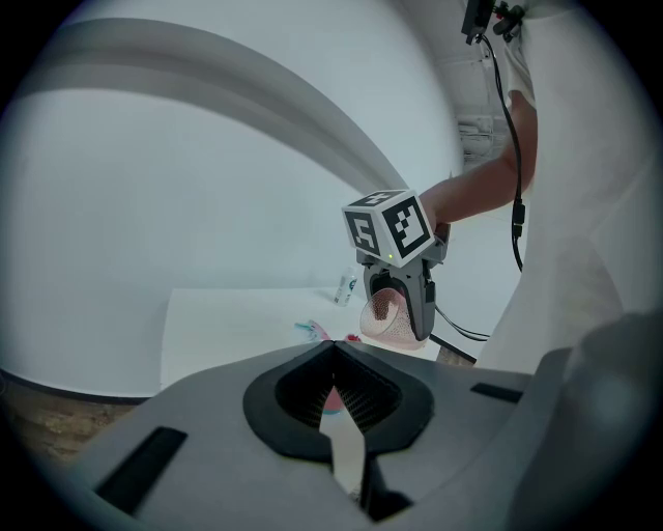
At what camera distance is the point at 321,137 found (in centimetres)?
56.9

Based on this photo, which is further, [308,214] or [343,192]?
[343,192]

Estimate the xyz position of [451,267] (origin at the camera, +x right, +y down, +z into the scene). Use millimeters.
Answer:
(1808, 33, 2079)

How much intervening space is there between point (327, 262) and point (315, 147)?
1.832 ft

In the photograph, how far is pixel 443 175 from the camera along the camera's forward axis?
1318 mm

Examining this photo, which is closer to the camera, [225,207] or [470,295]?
[225,207]

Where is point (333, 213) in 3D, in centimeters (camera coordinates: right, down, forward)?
(-0.3, -25.7, 75.3)

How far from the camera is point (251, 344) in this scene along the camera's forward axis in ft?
1.01

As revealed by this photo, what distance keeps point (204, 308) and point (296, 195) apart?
0.52 m

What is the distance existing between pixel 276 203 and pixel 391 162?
1.956 feet

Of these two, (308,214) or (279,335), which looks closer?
(279,335)

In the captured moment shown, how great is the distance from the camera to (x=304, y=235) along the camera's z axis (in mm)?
685

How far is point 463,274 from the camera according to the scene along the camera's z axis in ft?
6.41

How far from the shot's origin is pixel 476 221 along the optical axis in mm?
1877

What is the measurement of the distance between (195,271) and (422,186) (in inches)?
55.31

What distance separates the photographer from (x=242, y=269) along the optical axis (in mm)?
546

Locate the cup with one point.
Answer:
(386,315)

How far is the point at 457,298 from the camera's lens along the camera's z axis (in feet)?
6.48
